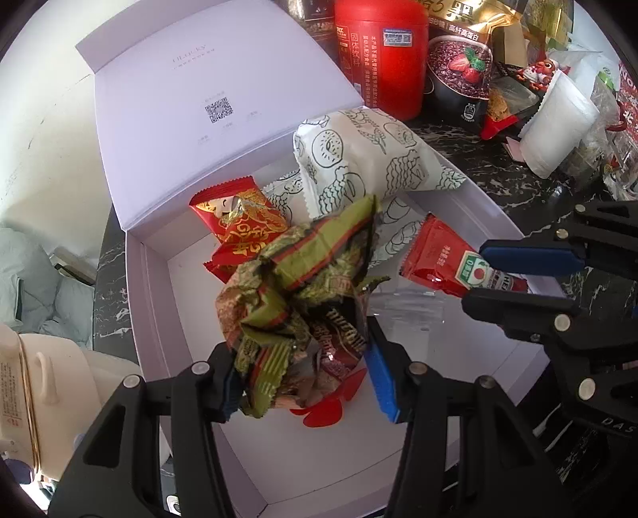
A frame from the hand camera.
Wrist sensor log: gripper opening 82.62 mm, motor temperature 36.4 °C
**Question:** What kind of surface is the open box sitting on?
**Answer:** It is sitting on a dark, marbled countertop with pale veins.

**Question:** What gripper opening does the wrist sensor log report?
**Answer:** The log reports a gripper opening of 82.62 mm.

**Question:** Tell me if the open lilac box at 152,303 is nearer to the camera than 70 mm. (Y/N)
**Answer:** N

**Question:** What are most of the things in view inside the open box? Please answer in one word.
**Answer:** Packets

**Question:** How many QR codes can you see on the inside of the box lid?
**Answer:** One

